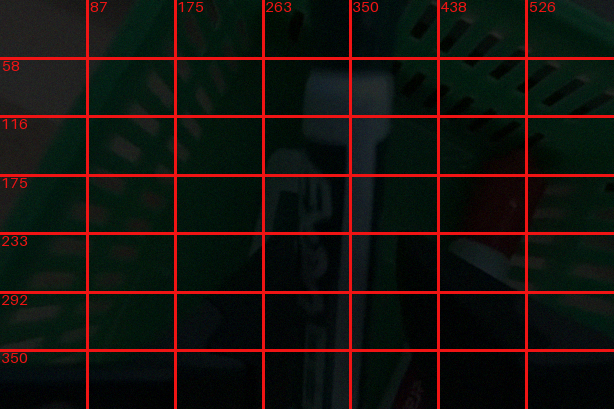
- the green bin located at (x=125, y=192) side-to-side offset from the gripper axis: Left by 4.8 centimeters.
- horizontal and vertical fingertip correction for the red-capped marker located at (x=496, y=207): Right by 3.8 centimeters, up by 0.1 centimeters.
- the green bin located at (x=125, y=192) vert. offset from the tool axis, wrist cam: Up by 1.5 centimeters.
